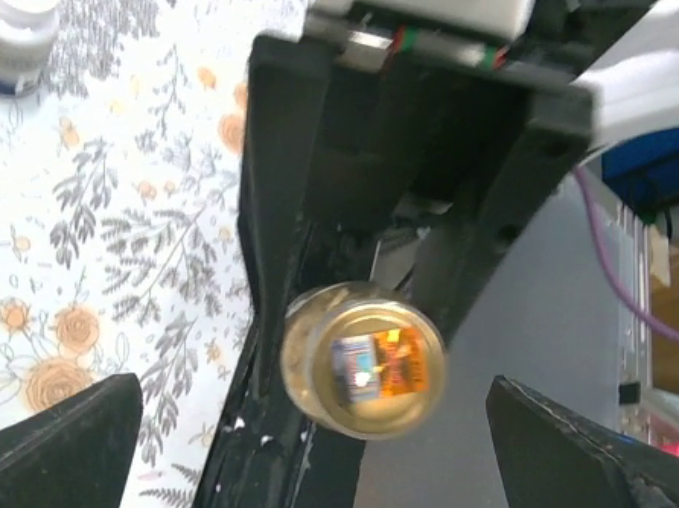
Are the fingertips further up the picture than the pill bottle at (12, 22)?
No.
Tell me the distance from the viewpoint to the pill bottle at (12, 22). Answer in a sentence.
From the lens, the pill bottle at (12, 22) is about 338 mm away.
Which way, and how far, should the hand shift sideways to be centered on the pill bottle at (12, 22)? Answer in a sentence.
For the fingers to line up with the pill bottle at (12, 22), the hand should shift 176 mm left.
